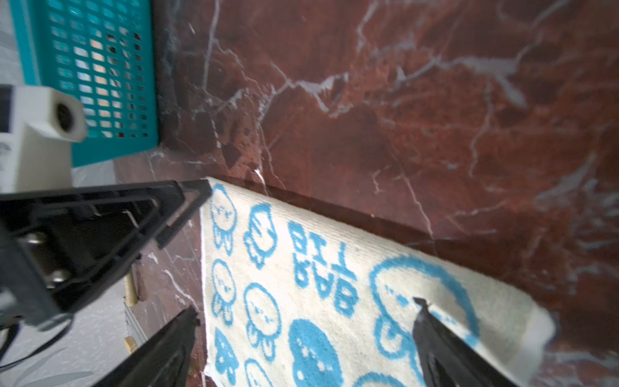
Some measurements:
Hand cam up/down from the gripper axis for the teal basket at (84, 42): Up
fingers to the teal basket at (84, 42) forward along the approach axis: 19.7cm
the cloth at (310, 288) depth estimate: 15.5cm
